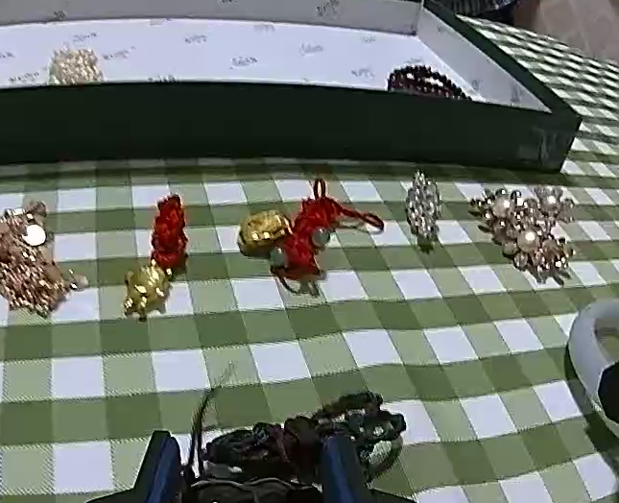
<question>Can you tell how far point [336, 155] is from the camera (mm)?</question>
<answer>268 mm or so.</answer>
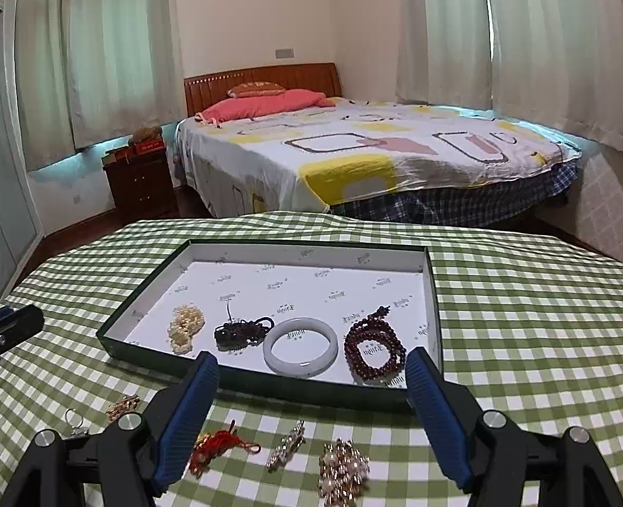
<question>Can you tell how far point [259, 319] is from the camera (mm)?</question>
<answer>322 mm or so.</answer>
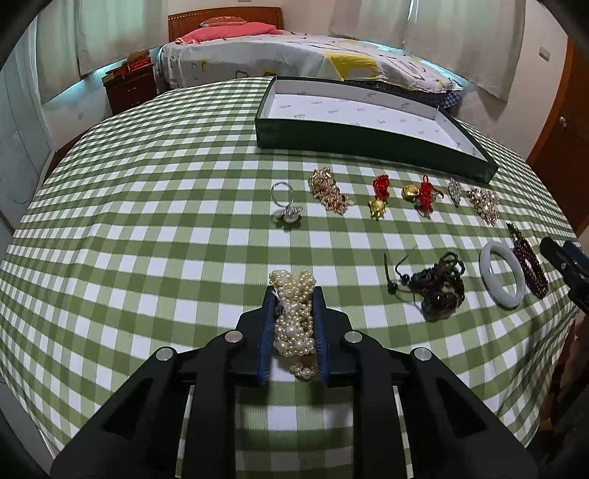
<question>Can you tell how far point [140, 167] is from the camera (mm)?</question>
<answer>207 mm or so.</answer>
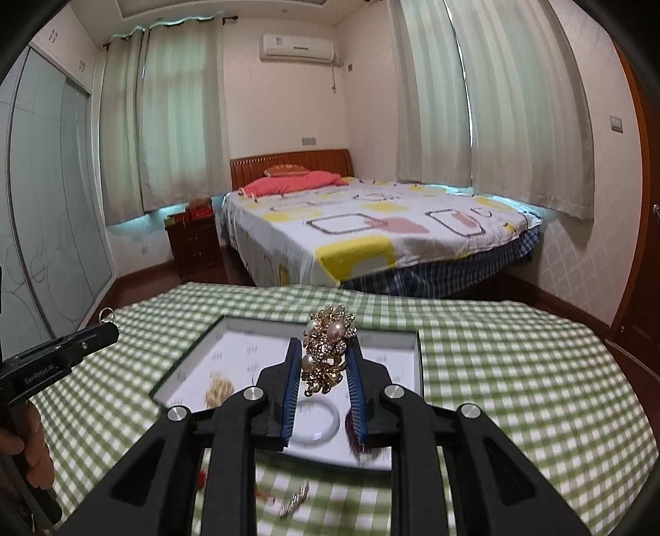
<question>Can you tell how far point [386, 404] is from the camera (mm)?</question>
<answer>74 mm or so.</answer>
